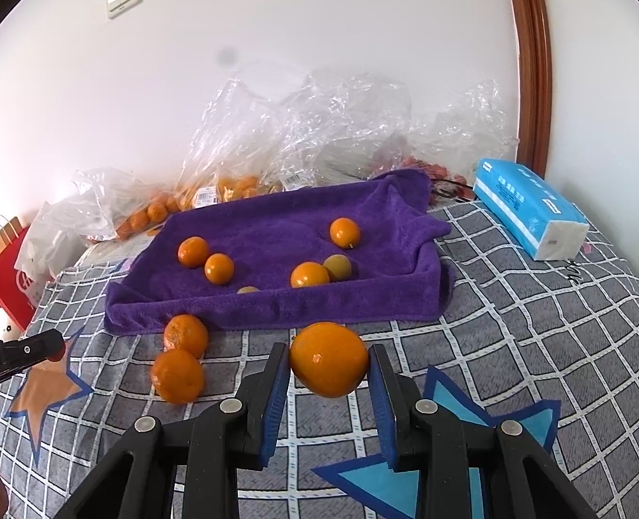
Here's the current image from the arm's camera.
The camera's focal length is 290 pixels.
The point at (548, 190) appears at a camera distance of 10.2 inches.
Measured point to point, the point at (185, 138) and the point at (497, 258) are 22.2 inches apart.
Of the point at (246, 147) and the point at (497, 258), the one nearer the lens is the point at (497, 258).
